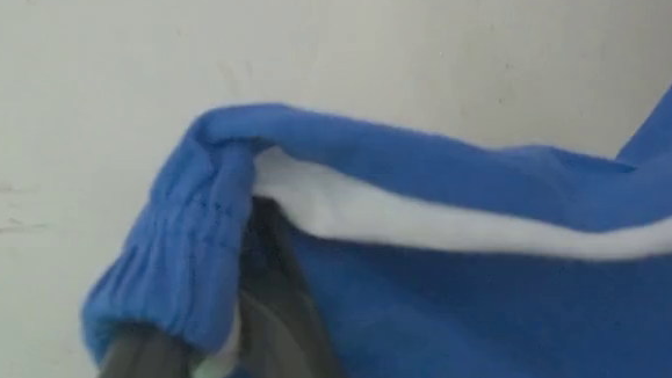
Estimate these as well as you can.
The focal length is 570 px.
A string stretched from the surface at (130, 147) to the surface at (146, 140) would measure 1.1 centimetres.
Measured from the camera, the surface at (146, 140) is 33.2 centimetres away.
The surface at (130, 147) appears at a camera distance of 32.6 centimetres.
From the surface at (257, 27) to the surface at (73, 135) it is 13.4 centimetres.
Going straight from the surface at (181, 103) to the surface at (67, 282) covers 12.5 centimetres.
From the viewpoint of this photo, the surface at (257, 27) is 35.6 centimetres away.
